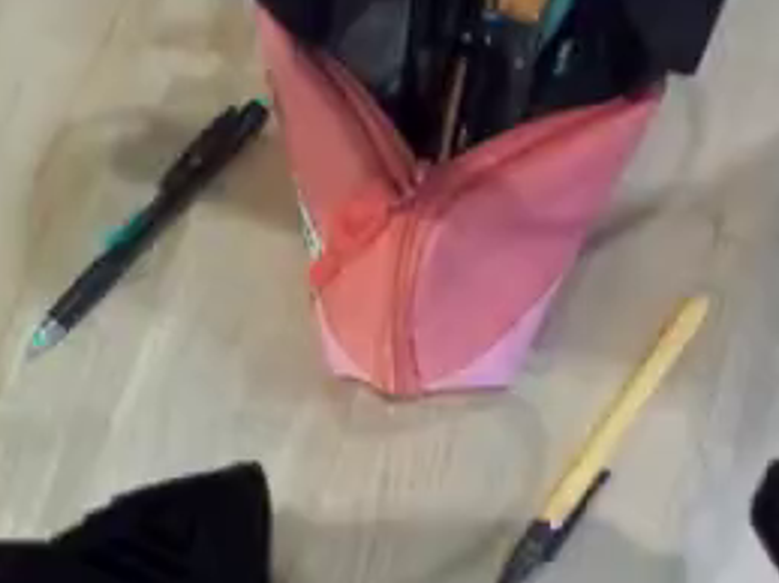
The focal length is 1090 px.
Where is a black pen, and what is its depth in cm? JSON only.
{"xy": [230, 133], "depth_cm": 46.6}
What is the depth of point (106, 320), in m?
0.465
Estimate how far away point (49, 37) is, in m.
0.492
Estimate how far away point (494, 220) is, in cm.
38.3
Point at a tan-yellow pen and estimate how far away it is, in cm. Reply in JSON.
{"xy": [578, 485], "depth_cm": 42.8}
